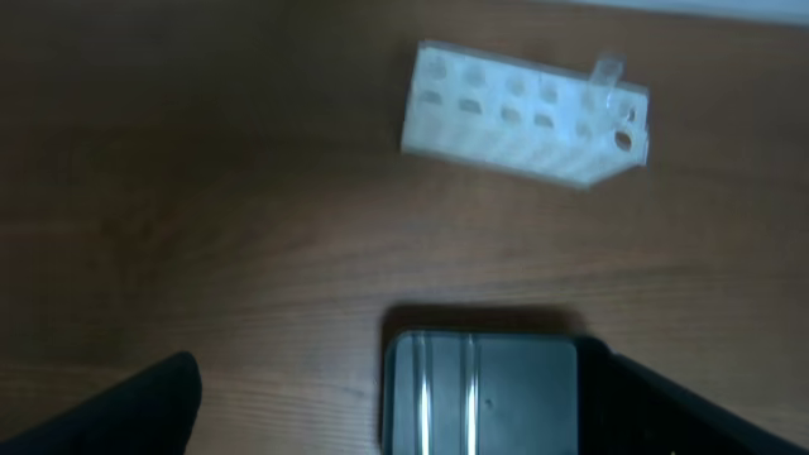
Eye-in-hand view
How far do the arm's fingertips sit from the white perforated plastic rack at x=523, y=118 in metres? Leave out the unit.

0.254

